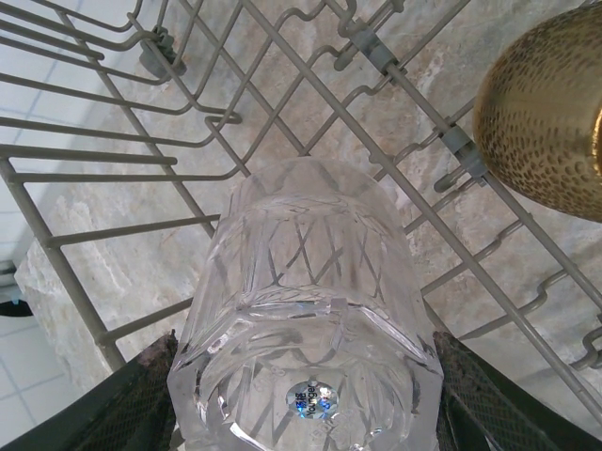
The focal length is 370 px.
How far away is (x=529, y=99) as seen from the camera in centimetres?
10.4

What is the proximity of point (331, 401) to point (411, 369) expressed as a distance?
0.020m

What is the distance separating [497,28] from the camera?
0.195 metres

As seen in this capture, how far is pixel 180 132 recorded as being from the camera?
308 mm

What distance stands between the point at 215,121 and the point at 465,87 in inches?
7.03

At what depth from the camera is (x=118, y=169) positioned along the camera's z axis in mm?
349

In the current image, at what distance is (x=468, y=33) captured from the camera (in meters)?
0.201

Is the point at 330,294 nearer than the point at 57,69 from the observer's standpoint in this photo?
Yes

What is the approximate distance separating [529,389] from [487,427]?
0.580 ft

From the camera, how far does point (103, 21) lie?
322mm

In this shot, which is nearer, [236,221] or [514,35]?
[236,221]

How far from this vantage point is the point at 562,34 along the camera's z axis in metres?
0.101

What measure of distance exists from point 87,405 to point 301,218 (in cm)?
6.5

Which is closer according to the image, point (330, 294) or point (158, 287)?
point (330, 294)

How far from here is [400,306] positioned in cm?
8.6

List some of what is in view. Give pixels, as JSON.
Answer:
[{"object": "clear tumbler", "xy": [306, 301]}]

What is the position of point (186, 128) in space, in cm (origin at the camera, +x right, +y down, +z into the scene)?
(-9.4, -8.2, 30.4)

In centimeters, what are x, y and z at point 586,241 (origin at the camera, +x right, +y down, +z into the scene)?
(14.7, 0.8, 18.7)
